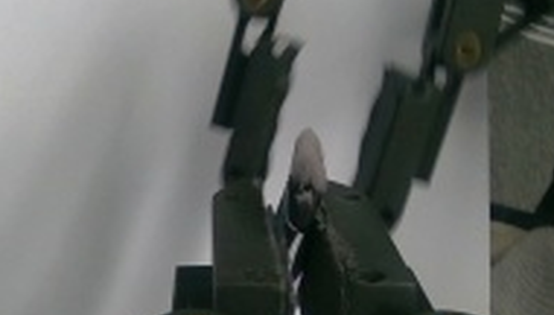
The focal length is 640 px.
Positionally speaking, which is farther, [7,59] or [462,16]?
[7,59]

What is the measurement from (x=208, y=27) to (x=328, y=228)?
9.77 inches

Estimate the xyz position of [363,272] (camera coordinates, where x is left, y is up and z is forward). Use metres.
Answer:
(-0.011, -0.015, 0.084)

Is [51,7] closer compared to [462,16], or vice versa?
[462,16]

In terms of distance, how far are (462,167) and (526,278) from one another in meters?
0.134

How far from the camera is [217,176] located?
27.8 cm

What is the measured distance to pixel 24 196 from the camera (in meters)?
0.253

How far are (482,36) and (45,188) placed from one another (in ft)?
0.621

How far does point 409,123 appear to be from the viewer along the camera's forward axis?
5.46 inches

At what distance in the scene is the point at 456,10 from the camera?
13.2 centimetres

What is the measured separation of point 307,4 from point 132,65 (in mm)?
107

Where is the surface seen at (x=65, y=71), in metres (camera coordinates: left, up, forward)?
(0.100, 0.040, 0.294)

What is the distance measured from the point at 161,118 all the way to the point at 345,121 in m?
0.088

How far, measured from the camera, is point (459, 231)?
11.26 inches

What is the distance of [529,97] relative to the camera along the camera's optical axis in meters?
1.398

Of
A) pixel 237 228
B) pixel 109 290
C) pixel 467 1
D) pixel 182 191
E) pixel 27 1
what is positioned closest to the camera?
pixel 237 228

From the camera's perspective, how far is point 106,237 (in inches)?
9.82

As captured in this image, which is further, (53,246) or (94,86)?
(94,86)

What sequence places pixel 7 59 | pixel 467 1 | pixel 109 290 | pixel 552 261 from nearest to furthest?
pixel 467 1, pixel 109 290, pixel 7 59, pixel 552 261

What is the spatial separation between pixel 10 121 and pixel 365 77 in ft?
0.573

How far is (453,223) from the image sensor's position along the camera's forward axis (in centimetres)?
28.8

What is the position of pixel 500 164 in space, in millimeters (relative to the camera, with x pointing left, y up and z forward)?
(-431, -17, 1268)

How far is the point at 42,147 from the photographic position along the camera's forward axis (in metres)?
0.268
